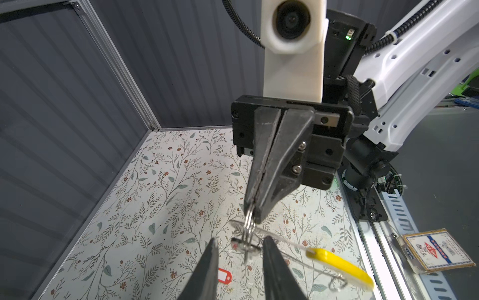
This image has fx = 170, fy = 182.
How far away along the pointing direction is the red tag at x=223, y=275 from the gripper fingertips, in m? 0.147
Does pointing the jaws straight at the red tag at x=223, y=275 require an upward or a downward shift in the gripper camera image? down
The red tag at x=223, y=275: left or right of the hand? left
